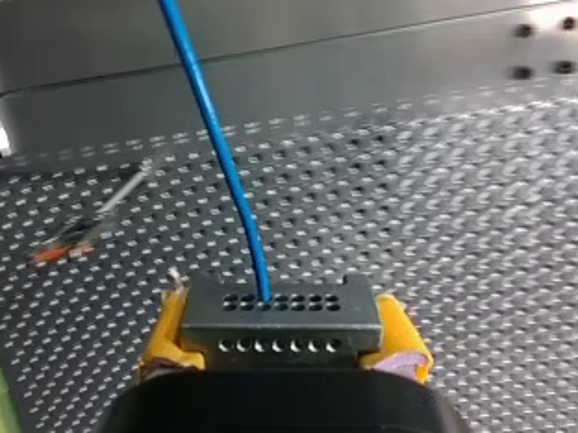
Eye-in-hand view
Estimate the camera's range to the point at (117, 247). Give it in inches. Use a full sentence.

The point at (117, 247) lies at roughly 19.5 in from the camera.

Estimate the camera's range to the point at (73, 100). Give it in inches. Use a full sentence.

The point at (73, 100) lies at roughly 17.7 in from the camera.

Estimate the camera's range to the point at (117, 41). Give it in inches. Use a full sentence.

The point at (117, 41) lies at roughly 17.0 in from the camera.

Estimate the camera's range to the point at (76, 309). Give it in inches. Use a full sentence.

The point at (76, 309) lies at roughly 20.5 in from the camera.

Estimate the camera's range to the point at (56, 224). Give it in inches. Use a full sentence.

The point at (56, 224) lies at roughly 19.3 in from the camera.

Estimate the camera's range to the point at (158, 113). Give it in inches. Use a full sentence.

The point at (158, 113) lies at roughly 17.7 in from the camera.

